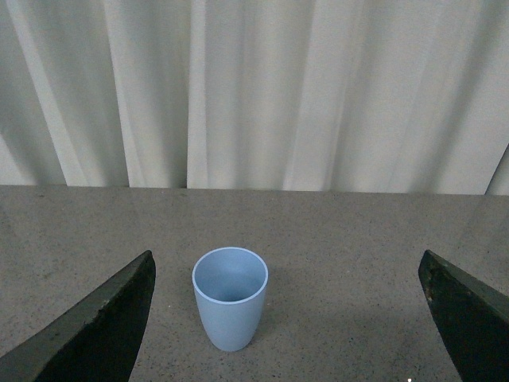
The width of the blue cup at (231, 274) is 0.066 meters.
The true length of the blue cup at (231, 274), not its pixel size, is 0.115 meters.
